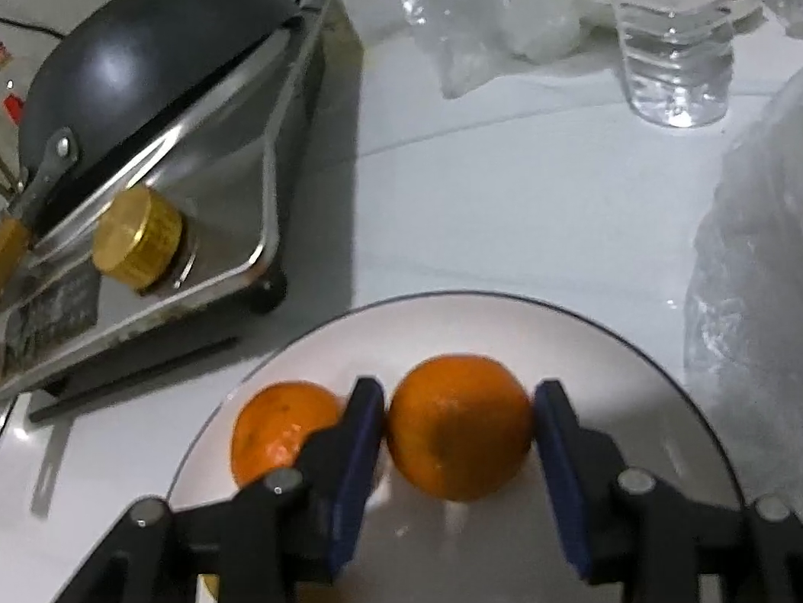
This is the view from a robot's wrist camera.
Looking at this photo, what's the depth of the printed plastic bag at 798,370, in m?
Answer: 0.11 meters
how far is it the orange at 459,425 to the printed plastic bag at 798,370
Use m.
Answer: 0.10 meters
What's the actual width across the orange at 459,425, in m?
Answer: 0.04 meters
